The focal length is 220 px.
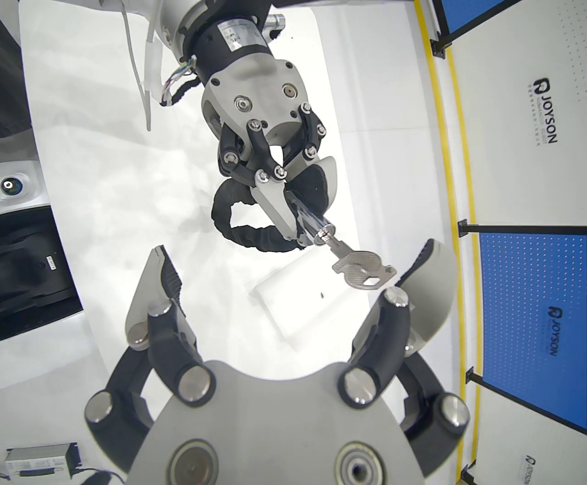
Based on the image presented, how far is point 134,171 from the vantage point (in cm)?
38.4

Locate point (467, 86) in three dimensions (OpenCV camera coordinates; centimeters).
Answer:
(151.3, -119.3, 161.7)

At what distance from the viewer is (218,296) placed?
1.469ft

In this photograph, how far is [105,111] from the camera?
0.362 m

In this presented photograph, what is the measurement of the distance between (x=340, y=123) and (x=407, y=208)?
786mm

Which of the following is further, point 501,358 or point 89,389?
point 501,358

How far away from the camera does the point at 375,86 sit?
1.391 metres

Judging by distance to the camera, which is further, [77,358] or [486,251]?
[486,251]

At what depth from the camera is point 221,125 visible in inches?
6.35

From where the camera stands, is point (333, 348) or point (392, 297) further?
point (333, 348)

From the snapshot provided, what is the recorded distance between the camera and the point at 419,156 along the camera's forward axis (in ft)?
5.211

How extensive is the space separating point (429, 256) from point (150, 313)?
11.1 centimetres

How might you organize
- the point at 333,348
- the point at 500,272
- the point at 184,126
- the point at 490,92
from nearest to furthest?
the point at 184,126 → the point at 333,348 → the point at 490,92 → the point at 500,272

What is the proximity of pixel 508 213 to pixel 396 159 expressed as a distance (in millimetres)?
1044

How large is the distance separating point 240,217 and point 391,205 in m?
1.337

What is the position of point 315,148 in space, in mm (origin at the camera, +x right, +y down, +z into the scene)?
(25, -63, 160)

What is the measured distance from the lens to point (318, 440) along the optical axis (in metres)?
0.049

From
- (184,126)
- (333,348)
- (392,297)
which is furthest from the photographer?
(333,348)

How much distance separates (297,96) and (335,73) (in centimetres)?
142.9

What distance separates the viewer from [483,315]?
185.9cm

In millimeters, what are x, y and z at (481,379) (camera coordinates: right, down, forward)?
(1990, 1435, 1956)

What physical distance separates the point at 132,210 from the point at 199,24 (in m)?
0.338

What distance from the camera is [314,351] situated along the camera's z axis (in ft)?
1.767
